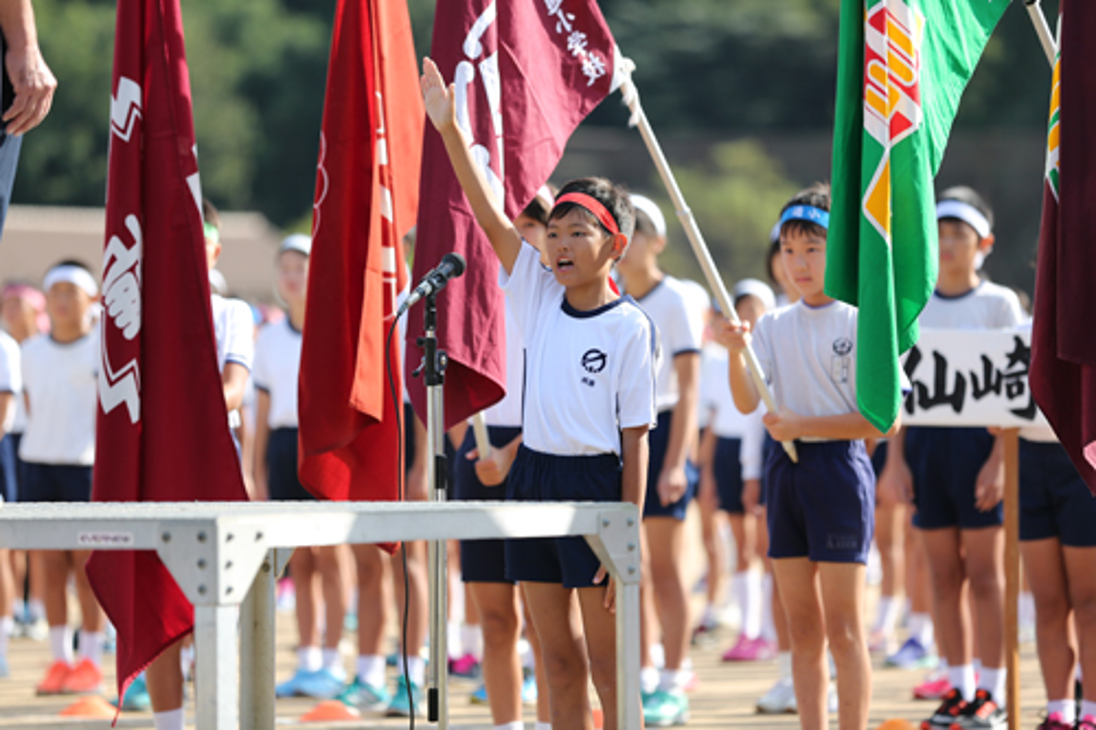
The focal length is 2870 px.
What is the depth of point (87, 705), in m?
14.38
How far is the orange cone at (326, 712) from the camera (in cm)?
1374.2
